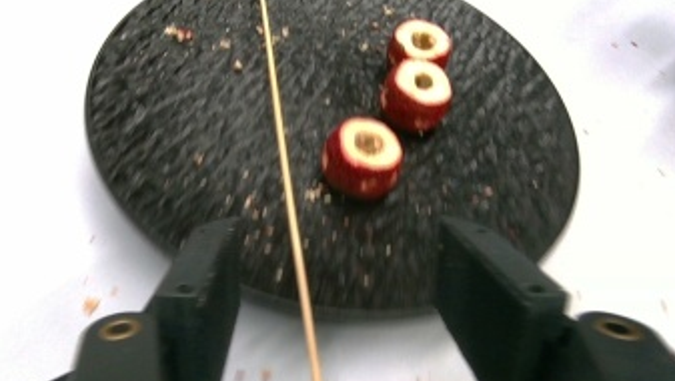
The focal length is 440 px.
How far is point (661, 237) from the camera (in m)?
0.195
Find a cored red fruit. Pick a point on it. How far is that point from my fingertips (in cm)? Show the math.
Where the fingertips would meet: at (329, 255), depth ≈ 11.4 cm
Cored red fruit: at (361, 153), depth ≈ 16.3 cm
Forward = object depth - fingertip depth = 16.3 - 11.4 = 4.9 cm
Right of the fingertips ≈ 1.6 cm
Down from the fingertips ≈ -3.5 cm
Total distance = sqrt(forward^2 + right^2 + down^2) = sqrt(4.9^2 + 1.6^2 + (-3.5)^2) = 6.2 cm
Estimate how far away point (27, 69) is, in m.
0.204
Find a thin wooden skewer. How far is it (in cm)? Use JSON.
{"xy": [265, 11], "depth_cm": 22.3}
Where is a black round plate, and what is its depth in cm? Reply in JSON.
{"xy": [179, 109], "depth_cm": 18.3}
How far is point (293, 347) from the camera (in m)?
0.151
